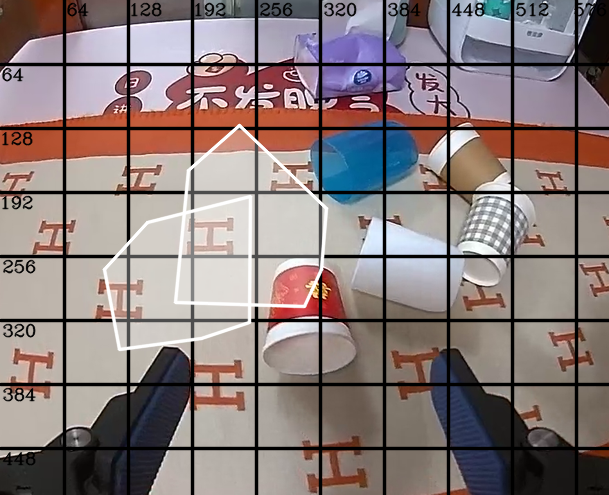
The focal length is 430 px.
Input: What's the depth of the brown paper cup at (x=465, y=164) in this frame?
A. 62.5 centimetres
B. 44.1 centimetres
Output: B
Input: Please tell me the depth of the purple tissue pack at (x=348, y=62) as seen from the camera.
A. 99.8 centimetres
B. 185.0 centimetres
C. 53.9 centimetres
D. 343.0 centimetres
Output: C
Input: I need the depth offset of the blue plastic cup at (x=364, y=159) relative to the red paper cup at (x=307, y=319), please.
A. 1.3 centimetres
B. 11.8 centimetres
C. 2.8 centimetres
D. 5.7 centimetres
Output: B
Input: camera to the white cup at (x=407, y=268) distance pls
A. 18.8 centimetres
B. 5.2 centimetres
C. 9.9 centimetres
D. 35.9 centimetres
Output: D
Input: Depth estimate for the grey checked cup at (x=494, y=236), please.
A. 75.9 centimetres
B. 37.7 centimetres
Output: B
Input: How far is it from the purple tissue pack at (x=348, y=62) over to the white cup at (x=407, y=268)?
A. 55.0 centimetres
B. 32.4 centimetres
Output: B
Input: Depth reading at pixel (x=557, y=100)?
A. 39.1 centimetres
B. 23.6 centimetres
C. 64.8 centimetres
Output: C
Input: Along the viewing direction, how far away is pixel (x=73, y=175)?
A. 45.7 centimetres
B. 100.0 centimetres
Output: A
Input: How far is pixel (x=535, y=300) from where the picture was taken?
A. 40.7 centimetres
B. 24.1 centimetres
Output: A
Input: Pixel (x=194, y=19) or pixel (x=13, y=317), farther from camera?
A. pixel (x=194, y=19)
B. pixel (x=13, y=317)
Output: A
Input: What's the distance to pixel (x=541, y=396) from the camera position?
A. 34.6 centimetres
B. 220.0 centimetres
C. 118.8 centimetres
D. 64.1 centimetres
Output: A
